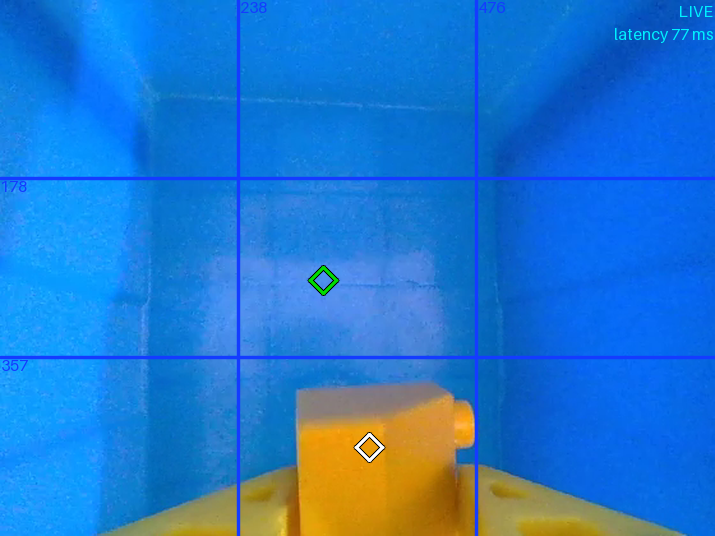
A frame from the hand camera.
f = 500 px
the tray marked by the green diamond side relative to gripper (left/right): Left
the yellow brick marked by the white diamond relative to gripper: Left: 0.2 cm, up: 2.1 cm, back: 1.2 cm
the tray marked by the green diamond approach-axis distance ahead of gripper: 9.5 cm
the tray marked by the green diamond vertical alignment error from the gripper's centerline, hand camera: Up: 0.3 cm
